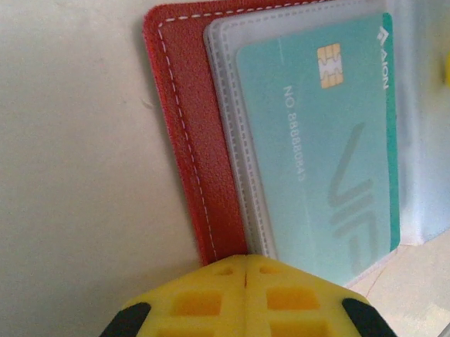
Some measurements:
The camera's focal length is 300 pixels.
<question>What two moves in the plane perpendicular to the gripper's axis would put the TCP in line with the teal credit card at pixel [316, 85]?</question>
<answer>Move the gripper 0.019 meters to the right and 0.054 meters up.</answer>
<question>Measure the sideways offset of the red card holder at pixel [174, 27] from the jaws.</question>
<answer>Should be 0.016 meters to the left.</answer>
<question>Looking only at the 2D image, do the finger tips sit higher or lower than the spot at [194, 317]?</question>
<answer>In the 2D image, the finger tips appear higher than the spot at [194, 317].</answer>
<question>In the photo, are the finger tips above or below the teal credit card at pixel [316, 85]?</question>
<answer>In the photo, the finger tips are below the teal credit card at pixel [316, 85].</answer>
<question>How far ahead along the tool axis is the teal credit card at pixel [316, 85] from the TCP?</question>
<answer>That'd be 0.012 meters.</answer>
